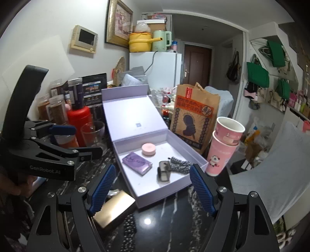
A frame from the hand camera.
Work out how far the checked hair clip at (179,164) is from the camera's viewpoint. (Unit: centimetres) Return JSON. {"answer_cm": 36.8}
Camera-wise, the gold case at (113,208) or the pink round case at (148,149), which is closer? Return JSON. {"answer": "gold case"}
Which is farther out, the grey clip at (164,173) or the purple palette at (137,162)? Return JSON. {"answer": "purple palette"}
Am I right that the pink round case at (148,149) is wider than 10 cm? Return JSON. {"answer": false}
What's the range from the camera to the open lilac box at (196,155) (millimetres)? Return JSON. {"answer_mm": 357}
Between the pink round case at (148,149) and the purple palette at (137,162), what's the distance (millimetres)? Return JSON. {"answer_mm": 70}
